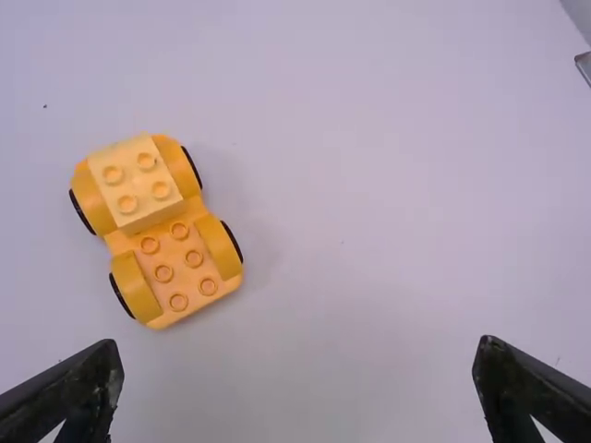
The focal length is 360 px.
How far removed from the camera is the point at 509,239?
0.25 meters

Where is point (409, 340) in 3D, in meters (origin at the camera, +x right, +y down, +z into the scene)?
(0.067, 0.068, 0.216)

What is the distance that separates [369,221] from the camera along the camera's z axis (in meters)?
0.23

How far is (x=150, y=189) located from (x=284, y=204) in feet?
0.27

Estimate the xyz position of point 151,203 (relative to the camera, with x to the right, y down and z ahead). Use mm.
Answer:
(-67, -10, 167)

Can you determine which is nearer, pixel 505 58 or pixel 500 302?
pixel 500 302

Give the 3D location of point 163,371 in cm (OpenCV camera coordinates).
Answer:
(-6.8, 7.4, 18.4)

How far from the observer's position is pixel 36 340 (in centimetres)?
17.6

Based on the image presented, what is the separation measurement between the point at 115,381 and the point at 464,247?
0.720 feet

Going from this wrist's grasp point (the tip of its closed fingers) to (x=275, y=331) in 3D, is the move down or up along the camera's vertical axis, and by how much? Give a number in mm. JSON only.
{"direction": "down", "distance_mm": 24}

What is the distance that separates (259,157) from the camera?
0.23 metres

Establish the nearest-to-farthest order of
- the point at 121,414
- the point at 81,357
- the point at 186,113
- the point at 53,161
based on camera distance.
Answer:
the point at 81,357
the point at 121,414
the point at 53,161
the point at 186,113

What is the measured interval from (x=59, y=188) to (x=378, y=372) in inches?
8.12

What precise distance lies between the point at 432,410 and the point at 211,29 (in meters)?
0.28

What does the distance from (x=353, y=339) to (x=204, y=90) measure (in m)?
0.18

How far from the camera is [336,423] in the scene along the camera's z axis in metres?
0.19

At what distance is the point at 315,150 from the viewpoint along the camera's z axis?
23.8 centimetres

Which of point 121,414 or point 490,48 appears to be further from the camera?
point 490,48

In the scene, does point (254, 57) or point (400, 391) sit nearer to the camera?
point (400, 391)

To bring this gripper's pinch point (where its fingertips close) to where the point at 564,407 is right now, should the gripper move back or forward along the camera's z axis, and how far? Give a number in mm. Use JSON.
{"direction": "back", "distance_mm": 31}

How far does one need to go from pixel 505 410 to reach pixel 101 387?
3.72 inches

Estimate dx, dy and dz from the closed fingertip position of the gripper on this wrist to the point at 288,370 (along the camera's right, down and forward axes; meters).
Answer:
(-0.005, 0.044, 0.102)

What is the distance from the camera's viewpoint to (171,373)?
18.5cm

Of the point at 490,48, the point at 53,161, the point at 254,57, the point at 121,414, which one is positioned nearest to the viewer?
the point at 121,414

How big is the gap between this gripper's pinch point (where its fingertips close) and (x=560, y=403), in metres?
0.06

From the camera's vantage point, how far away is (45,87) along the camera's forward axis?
0.696 ft

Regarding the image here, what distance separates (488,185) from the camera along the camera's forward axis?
0.26 meters
